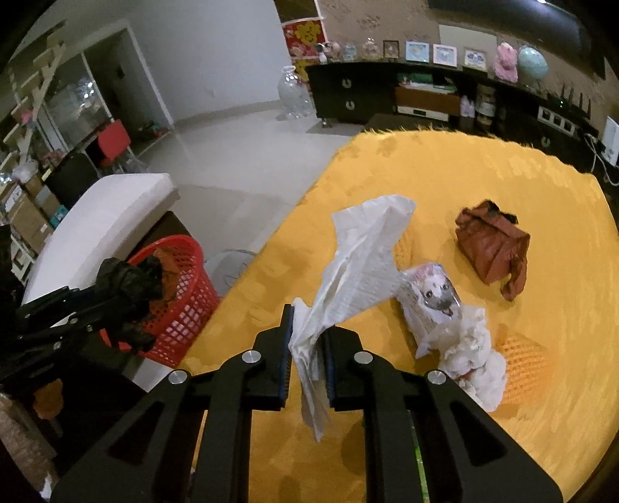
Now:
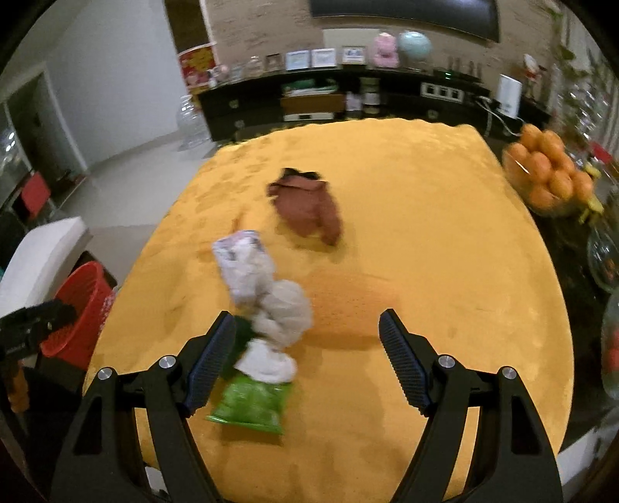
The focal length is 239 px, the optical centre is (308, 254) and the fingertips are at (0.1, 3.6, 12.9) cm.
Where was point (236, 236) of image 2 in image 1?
[424, 269]
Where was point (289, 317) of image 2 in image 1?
[493, 395]
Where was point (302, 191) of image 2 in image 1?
[501, 235]
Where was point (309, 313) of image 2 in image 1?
[503, 389]
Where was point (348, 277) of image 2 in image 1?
[527, 347]
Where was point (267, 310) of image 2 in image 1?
[475, 384]
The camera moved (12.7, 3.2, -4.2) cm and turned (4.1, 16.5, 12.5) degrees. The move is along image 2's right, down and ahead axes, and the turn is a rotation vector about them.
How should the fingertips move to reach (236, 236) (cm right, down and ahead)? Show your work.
Same point in image 1: (424, 269)
Lens distortion: too large to triangulate
Depth: about 25.8 cm
Right of the camera = (x - centre x) * depth / focal length = (236 - 308) * 25.8 / 239 = -7.8 cm
Down from the camera = (y - centre y) * depth / focal length = (236 - 254) * 25.8 / 239 = -1.9 cm
Offset = (right, down, depth) - fingertips = (-7.8, -1.9, 25.8) - (0.1, 3.6, 12.9) = (-7.9, -5.5, 12.9) cm
If I closed now, would that point be between the fingertips? no
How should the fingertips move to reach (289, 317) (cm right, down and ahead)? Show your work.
Same point in image 1: (493, 395)
Lens distortion: too large to triangulate
Depth: about 17.4 cm
Right of the camera = (x - centre x) * depth / focal length = (289 - 308) * 17.4 / 239 = -1.4 cm
Down from the camera = (y - centre y) * depth / focal length = (317 - 254) * 17.4 / 239 = 4.6 cm
Offset = (right, down, depth) - fingertips = (-1.4, 4.6, 17.4) - (0.1, 3.6, 12.9) = (-1.5, 1.0, 4.5) cm
If I closed now, would that point be between the fingertips? no
